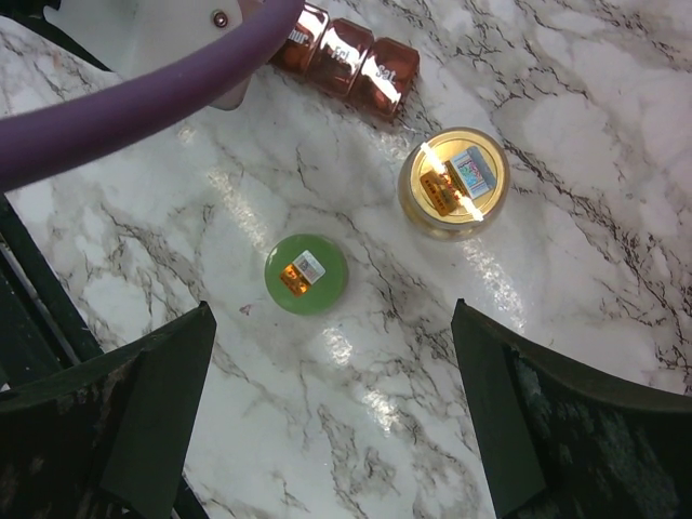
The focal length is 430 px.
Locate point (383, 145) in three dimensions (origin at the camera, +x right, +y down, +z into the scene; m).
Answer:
(0.021, -0.072, 0.262)

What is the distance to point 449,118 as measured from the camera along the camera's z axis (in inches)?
10.05

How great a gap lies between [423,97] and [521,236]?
102 millimetres

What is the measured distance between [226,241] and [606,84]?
0.249 m

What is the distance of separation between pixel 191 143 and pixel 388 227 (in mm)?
143

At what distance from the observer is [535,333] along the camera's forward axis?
0.254 m

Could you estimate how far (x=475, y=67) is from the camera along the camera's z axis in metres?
0.251

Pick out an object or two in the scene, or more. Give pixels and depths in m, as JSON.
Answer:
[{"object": "gold lid", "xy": [452, 182], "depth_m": 0.164}, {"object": "green cap", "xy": [306, 274], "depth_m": 0.256}]

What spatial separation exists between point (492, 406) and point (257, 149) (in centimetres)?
22.1

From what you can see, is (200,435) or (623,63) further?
(200,435)

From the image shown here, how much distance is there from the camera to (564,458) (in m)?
0.073

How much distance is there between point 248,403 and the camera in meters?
0.285

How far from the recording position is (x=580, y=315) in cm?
25.0

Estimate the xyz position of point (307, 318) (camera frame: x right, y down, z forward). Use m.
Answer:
(-0.027, 0.037, 0.276)

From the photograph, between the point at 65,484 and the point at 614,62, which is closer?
the point at 65,484

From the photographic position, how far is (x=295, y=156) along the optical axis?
0.271 metres

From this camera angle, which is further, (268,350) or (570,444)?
(268,350)

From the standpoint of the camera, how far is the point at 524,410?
89 mm
